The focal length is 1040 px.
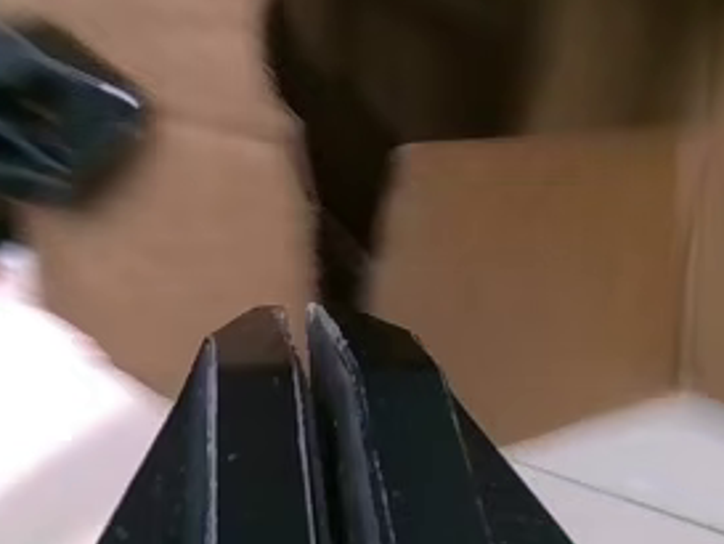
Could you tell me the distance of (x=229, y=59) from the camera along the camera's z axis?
113 mm

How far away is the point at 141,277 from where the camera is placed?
0.14 metres

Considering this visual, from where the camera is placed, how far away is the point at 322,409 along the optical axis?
81mm

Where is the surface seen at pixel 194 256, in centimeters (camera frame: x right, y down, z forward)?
(-2.1, -0.2, 12.8)

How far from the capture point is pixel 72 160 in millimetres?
138

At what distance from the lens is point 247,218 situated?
0.12m

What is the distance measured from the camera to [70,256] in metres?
0.16

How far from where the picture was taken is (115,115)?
0.421ft

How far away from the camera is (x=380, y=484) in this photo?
0.223ft

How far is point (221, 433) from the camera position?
0.236 ft
